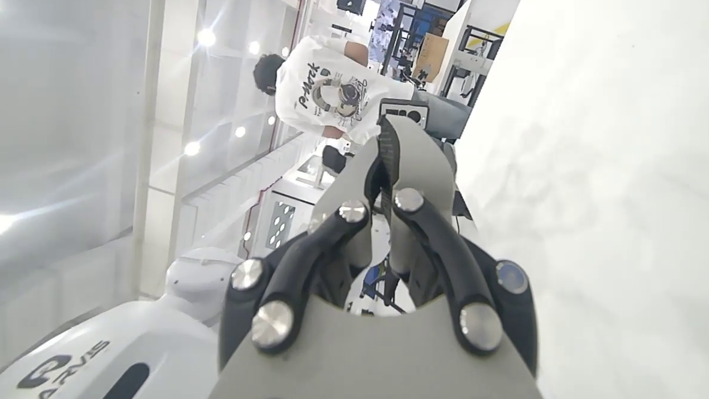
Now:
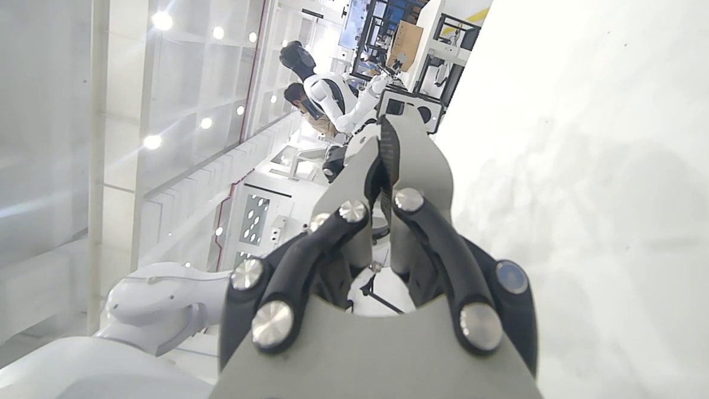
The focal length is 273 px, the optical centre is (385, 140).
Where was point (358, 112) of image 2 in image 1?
hidden
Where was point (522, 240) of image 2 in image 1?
[539, 235]
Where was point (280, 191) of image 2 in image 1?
[305, 199]
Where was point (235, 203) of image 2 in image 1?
[263, 209]
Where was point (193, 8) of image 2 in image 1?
[233, 26]
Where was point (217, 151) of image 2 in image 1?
[249, 158]
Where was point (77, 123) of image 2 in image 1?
[130, 129]
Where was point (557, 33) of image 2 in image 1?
[574, 43]
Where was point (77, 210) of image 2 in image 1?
[125, 209]
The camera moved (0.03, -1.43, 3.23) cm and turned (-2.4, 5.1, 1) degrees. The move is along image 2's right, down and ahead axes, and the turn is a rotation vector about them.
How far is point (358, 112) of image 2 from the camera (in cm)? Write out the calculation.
In image 1: hidden, so can't triangulate
Estimated depth ≈ 168.2 cm
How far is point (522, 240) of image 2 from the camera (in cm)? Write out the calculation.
In image 1: (539, 235)
Lens distortion: small
With the camera's turn undone = (539, 235) rotated by (2.4, -5.1, -1) degrees = (508, 216)
Disparity in y = 216 - 240 = -24 px
Pixels from centre = 216 - 140 = 76 px
Depth = (focal length × move down - pixels from centre × move ahead) / disparity = (273 × (-1.43) - 76 × 3.23) / (-24) = (-390.39 - 245.48) / (-24) = -635.87 / (-24) = 26.5 cm
